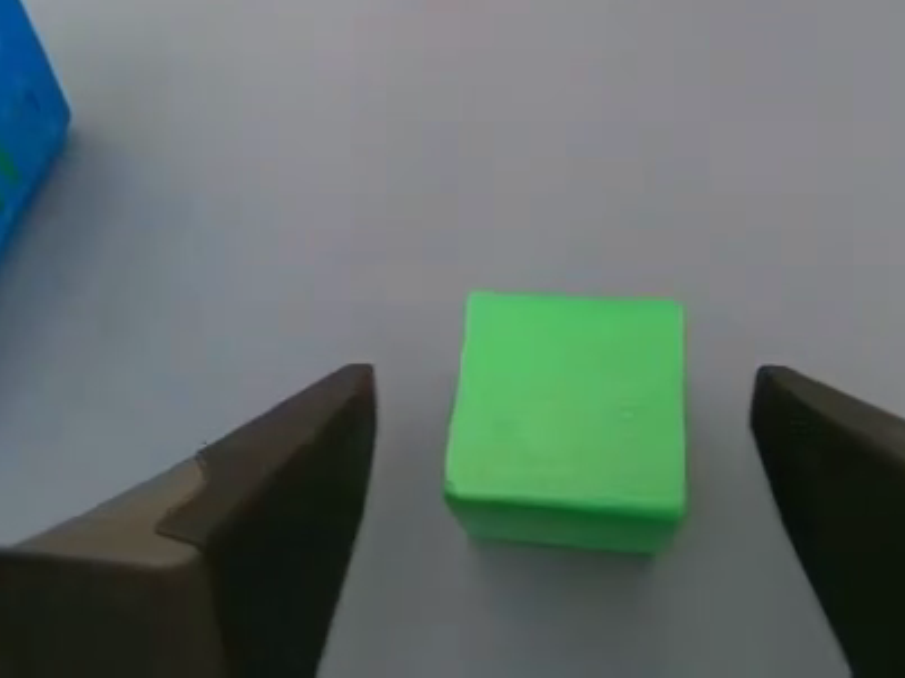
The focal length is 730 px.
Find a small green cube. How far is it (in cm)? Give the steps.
Location: (567, 416)
Endpoints: (452, 418), (683, 428)
Span in pixels = sqrt((683 - 452)^2 + (428 - 418)^2) = 231 px
Physical span ≈ 3.1 cm
Distance from the camera = focal length * physical span / span in pixels = 730 * 3.1 / 231 = 9.8 cm
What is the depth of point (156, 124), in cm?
16.7
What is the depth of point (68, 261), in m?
0.15
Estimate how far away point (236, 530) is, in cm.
6.4
